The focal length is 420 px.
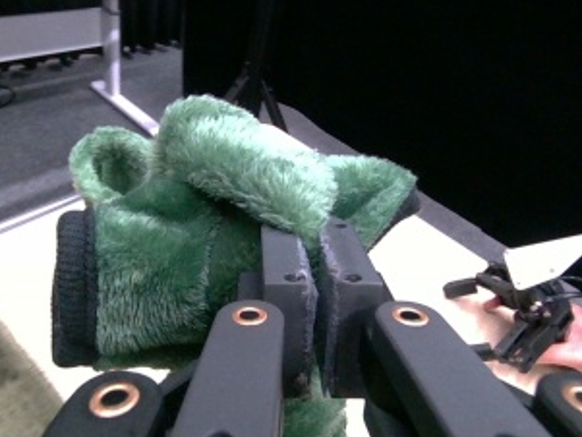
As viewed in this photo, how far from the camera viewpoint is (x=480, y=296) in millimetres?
583

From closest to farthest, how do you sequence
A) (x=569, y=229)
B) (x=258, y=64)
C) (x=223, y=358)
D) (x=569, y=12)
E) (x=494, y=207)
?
(x=223, y=358)
(x=569, y=12)
(x=569, y=229)
(x=494, y=207)
(x=258, y=64)

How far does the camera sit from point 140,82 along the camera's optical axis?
2.120 metres

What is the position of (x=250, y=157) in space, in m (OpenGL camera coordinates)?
(-0.010, 0.014, -0.098)

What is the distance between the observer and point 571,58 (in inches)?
45.88

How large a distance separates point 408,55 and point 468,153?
1.276 feet

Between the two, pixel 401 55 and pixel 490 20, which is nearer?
pixel 490 20

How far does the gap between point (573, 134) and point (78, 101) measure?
187.9 centimetres

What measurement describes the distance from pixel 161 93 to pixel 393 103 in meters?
1.179

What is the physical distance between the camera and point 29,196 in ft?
4.494

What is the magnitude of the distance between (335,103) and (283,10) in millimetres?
414

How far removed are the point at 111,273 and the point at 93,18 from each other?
193.7cm

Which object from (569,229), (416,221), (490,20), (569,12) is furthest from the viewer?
(569,229)

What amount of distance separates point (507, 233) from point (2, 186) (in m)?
1.743

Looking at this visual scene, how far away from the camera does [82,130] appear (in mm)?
1686

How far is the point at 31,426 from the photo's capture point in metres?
0.324

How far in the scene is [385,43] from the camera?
1468 mm

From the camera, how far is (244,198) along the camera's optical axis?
99mm

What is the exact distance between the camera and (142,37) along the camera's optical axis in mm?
2353

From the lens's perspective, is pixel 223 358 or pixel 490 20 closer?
pixel 223 358

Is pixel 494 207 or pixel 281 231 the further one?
pixel 494 207

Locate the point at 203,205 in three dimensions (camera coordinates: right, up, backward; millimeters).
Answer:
(-23, 3, -108)

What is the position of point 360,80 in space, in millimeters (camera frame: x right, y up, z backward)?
(257, 517, -1590)
